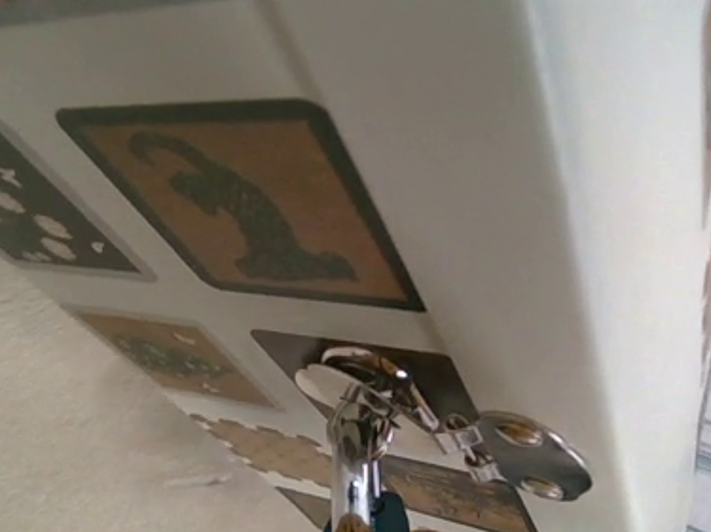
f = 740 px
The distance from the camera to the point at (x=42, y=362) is 15.3 cm.
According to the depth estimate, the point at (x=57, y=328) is 15.5 cm from the camera.
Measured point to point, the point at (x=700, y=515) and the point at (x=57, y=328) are 64.9 cm apart.
